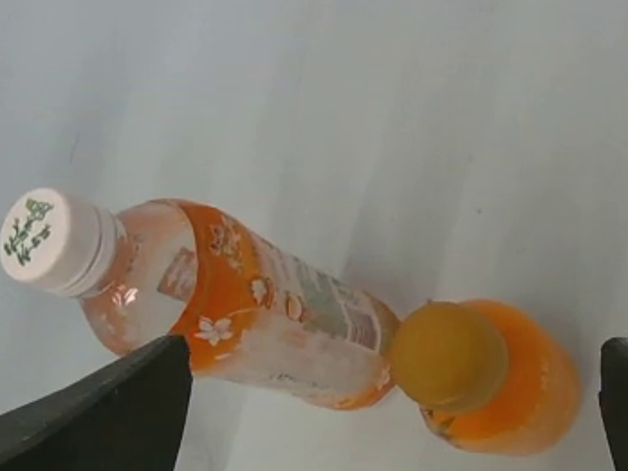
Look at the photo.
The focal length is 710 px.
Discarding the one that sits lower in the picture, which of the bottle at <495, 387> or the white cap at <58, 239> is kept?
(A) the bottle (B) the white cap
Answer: (B) the white cap
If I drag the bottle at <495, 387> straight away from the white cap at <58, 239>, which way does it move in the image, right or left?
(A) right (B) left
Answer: (A) right
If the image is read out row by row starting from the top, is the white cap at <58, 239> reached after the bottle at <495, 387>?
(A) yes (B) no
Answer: (B) no
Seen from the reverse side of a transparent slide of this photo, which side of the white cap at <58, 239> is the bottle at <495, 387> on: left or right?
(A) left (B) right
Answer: (A) left
